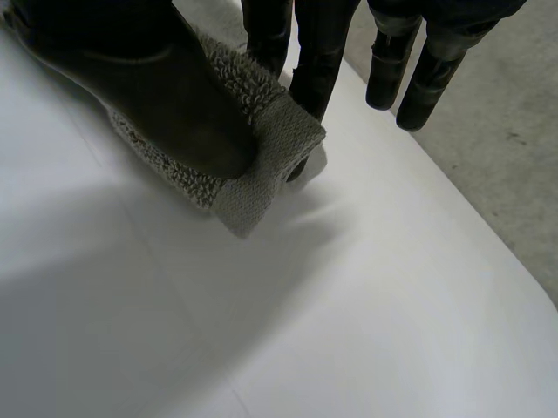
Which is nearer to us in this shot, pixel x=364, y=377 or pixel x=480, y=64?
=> Pixel x=364, y=377.
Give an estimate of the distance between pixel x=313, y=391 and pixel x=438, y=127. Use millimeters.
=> Around 479 mm.
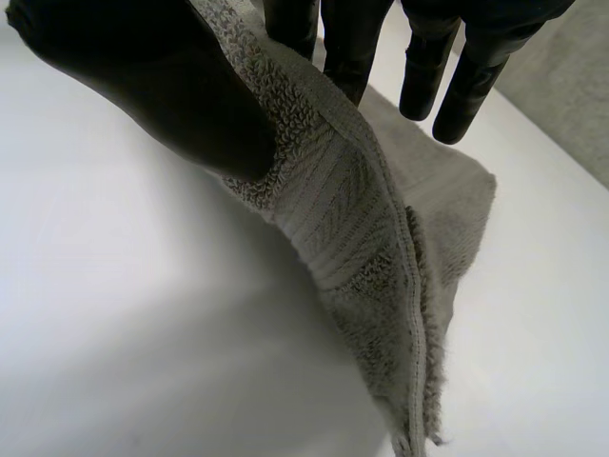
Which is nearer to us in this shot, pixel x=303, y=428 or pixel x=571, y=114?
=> Pixel x=303, y=428.
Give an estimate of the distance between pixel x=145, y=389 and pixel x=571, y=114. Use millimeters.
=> Around 728 mm.
